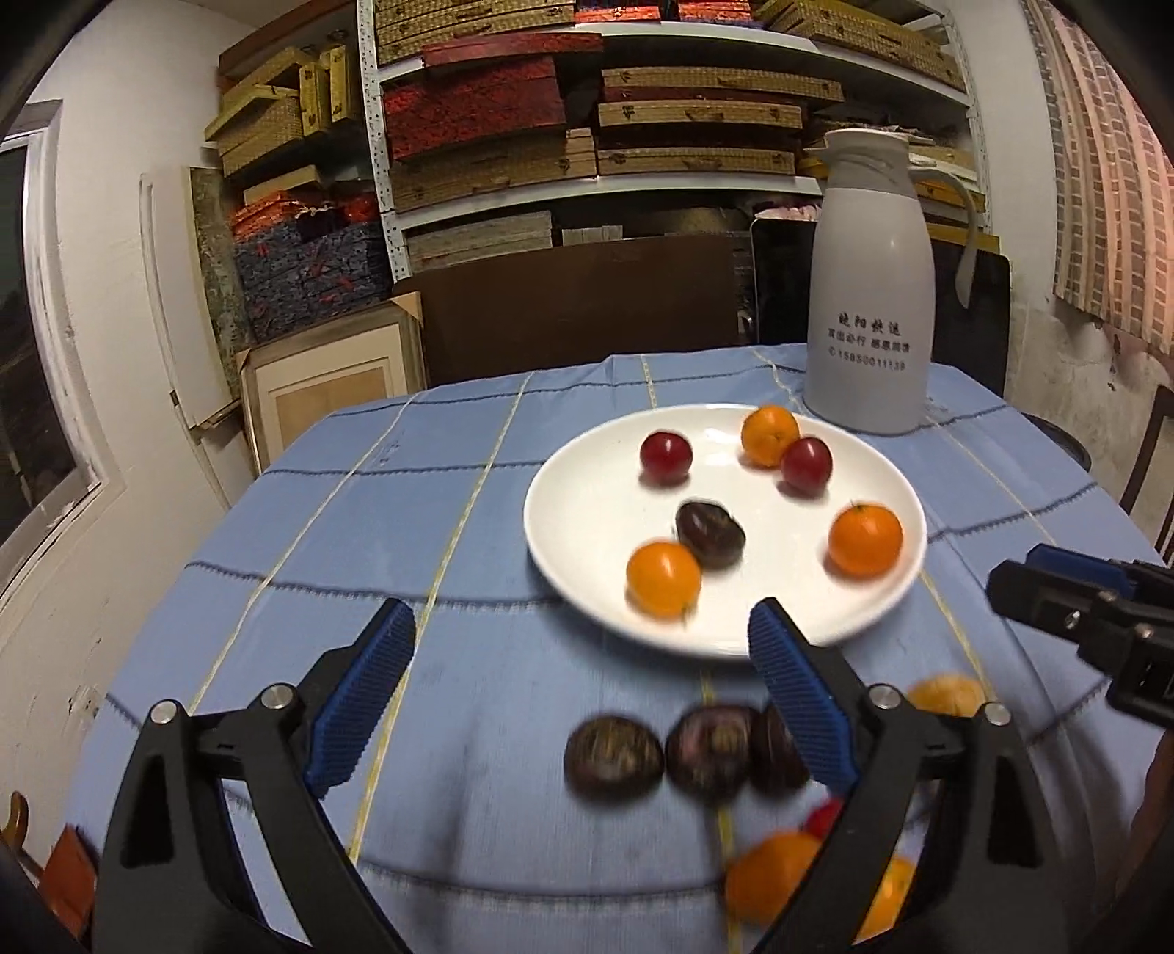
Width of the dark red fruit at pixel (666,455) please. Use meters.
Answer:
0.038 meters.
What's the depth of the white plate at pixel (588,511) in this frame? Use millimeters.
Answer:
308 millimeters.
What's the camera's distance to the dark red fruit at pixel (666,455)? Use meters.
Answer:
0.314 meters.
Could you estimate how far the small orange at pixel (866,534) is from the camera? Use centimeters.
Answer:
20.6 centimeters.
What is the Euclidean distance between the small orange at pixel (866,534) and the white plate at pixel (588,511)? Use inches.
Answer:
7.1 inches.
